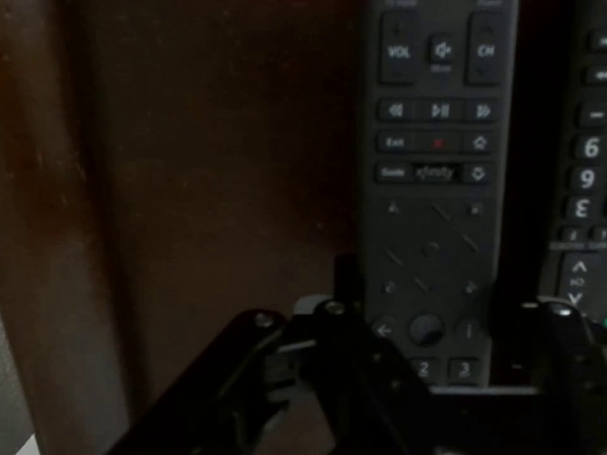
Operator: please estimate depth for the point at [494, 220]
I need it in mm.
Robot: around 141 mm
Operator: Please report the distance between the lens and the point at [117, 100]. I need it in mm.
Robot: around 174 mm
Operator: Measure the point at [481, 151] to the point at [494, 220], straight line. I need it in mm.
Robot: around 22 mm
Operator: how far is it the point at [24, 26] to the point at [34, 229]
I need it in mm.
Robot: around 66 mm
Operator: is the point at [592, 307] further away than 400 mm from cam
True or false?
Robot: false
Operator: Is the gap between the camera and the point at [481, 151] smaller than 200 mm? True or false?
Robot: true
